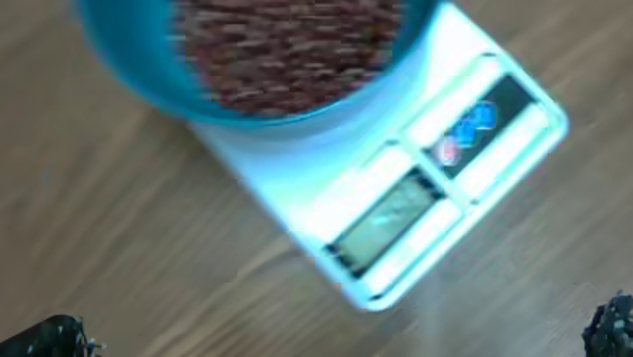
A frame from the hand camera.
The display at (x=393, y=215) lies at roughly 27.8 centimeters from the camera.
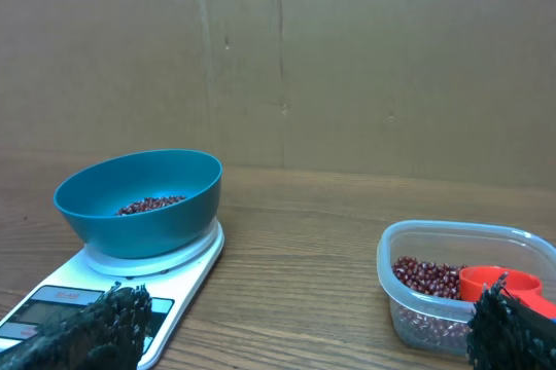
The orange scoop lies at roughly 28.9 centimeters from the camera.
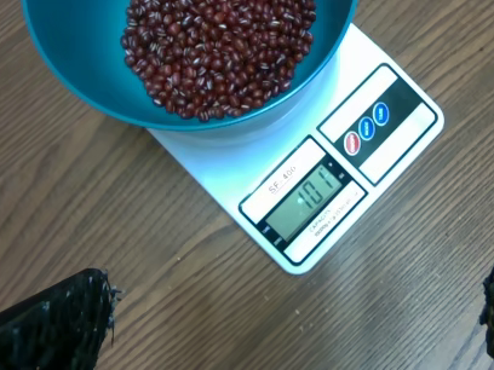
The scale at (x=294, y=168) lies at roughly 25.9 centimeters from the camera.
